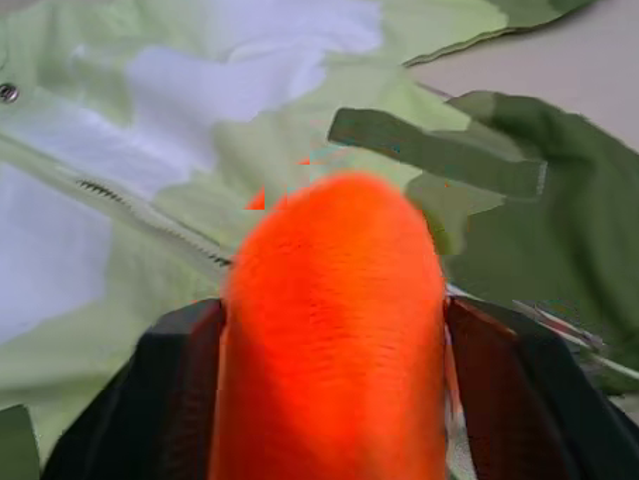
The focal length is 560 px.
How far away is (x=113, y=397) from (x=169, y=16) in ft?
1.095

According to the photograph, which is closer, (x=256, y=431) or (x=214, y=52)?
(x=256, y=431)

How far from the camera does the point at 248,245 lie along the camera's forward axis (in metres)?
0.103

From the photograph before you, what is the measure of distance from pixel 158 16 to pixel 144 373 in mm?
333

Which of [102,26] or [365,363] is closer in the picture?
[365,363]

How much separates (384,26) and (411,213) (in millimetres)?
279

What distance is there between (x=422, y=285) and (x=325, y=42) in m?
0.268

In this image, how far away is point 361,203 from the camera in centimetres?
10.2

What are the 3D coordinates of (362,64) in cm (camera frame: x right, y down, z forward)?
(2.5, -10.1, 32.9)

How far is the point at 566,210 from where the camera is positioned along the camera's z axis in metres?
0.258

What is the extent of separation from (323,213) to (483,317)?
33mm

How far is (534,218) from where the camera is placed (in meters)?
0.258

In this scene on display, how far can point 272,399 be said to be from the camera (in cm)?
8.6

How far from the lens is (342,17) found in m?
0.357

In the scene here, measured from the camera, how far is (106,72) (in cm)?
31.9

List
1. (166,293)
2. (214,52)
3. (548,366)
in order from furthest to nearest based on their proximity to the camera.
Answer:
1. (214,52)
2. (166,293)
3. (548,366)

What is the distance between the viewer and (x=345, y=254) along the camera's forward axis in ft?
0.314

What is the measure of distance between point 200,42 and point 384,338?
0.956ft

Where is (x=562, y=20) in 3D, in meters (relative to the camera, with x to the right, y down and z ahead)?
(0.156, -0.141, 0.369)

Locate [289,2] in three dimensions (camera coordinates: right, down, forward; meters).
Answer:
(-0.020, -0.153, 0.368)

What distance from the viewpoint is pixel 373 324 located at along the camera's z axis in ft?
0.298

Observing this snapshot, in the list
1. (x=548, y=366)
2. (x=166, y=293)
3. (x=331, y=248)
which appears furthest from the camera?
(x=166, y=293)
